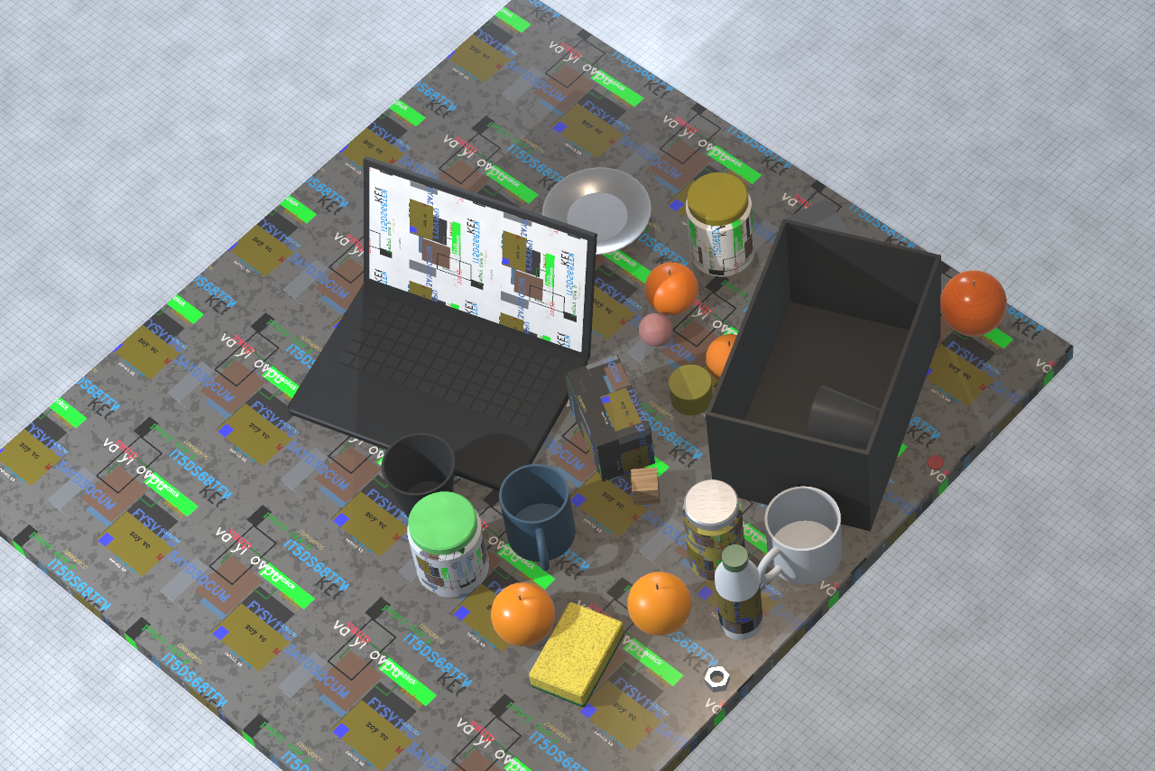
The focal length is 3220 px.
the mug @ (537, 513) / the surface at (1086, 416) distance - 1.1 metres
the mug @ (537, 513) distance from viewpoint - 3.9 metres
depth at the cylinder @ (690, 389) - 4.0 metres
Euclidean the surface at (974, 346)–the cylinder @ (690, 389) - 0.4 metres
